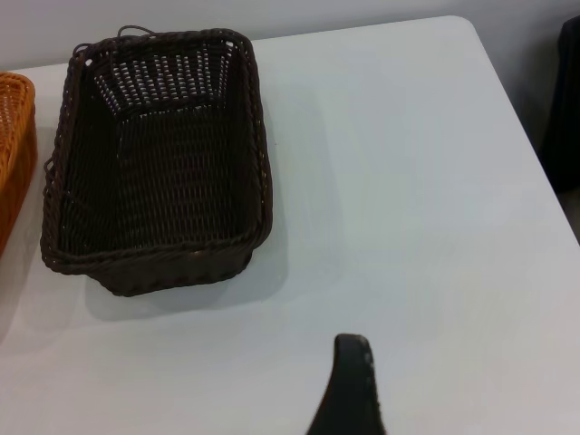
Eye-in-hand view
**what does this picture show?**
a dark woven basket sits empty on a white tabletop, with part of an orange-brown basket at the left edge and a dark gripper tip poking in from the bottom.

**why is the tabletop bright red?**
it isn't red, the tabletop is white.

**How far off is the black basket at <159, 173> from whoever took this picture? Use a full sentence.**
The z-distance from the camera to the black basket at <159, 173> is 614 mm.

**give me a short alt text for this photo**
an empty dark wicker basket on a white table, seen from above.

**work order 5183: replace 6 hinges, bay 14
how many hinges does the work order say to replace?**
it says to replace 6 hinges.

